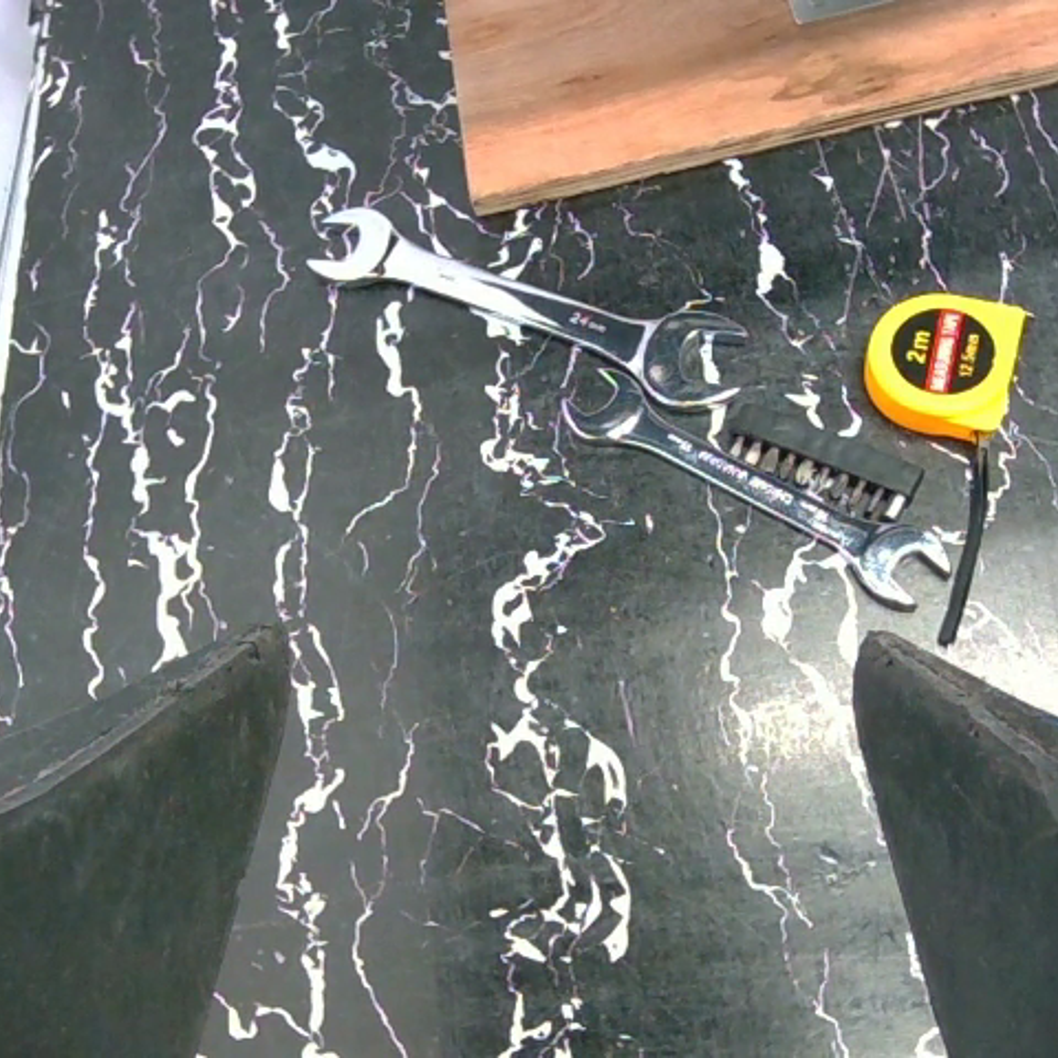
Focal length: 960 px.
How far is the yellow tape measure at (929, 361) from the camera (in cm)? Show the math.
Real size ≈ 5.5 cm
Opposite edges: (870, 348), (1010, 379)
Size in the image = √((1010 - 870)² + (379 - 348)²) = 143 px
Depth = focal length · real size / size in the image = 960 · 5.5 / 143 = 36.9 cm
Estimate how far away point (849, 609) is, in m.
0.367
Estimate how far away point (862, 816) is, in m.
0.339
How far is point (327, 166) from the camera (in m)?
0.496
